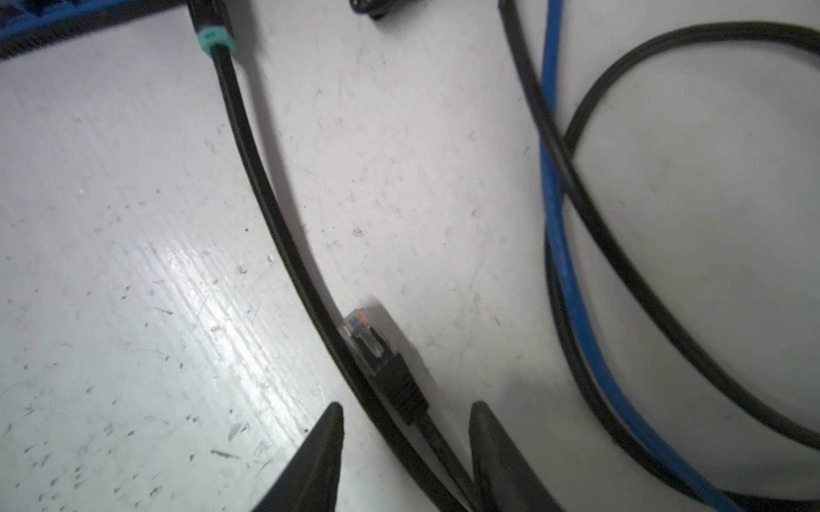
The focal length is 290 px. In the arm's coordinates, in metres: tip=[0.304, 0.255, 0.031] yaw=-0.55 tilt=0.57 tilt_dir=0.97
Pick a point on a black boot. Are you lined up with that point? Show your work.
Black boot: at (399, 385)
Spot straight below the gripper: (404, 402)
Gap right in the picture ≈ -0.002 m
Gap up in the picture ≈ 0.006 m
Picture right, in the arm's axes = (cos(yaw), sin(yaw)) = (cos(-0.55), sin(-0.55)) = (0.853, -0.523)
Picture up, in the arm's axes = (-sin(yaw), cos(yaw)) = (0.523, 0.853)
Move = gap right × picture right + gap up × picture up = -0.002 × (0.853, -0.523) + 0.006 × (0.523, 0.853) = (0.001, 0.006) m
Goal = tip + move = (0.304, 0.255) + (0.001, 0.006) = (0.305, 0.261) m
Length of the move = √(0.001² + 0.006²) = 0.006 m
Lined up (within 0.02 m)? 0.006 < 0.02, so yes
